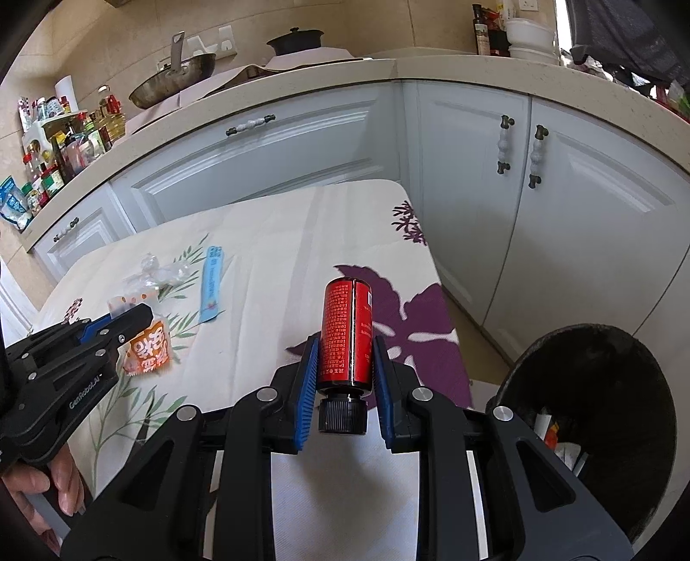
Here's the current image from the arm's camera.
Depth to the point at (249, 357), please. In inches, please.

6.4 in or so.

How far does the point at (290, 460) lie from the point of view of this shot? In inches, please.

It's 4.4 in away.

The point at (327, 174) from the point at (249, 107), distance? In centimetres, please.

approx 28.1 cm

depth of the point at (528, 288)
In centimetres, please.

Around 48.6 cm.

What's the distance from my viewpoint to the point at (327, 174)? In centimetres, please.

Close to 68.2 cm.

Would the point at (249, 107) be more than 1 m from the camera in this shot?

No

